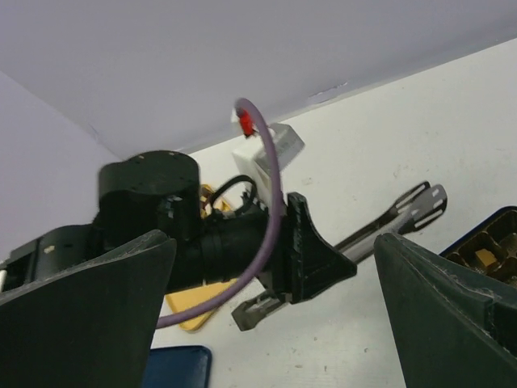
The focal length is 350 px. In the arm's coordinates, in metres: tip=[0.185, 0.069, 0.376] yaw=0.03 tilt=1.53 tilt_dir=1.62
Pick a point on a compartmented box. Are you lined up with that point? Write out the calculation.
Compartmented box: pixel (514, 248)
Where the gripper would land if it went straight down: (433, 377)
Gap right in the image ≈ 0.134 m
Gap up in the image ≈ 0.134 m
Image right, in the arm's axes = (cos(yaw), sin(yaw)) = (cos(0.03), sin(0.03)) = (1.000, 0.030)
Image up, in the arm's axes = (-sin(yaw), cos(yaw)) = (-0.030, 1.000)
Move = gap right × image right + gap up × image up = 0.134 × (1.000, 0.030) + 0.134 × (-0.030, 1.000) = (0.130, 0.138) m
Target = tip + move = (0.185, 0.069) + (0.130, 0.138) = (0.315, 0.207) m
Distance to move = √(0.130² + 0.138²) = 0.190 m
Lined up (within 0.02 m)? 0.190 ≥ 0.02, so no
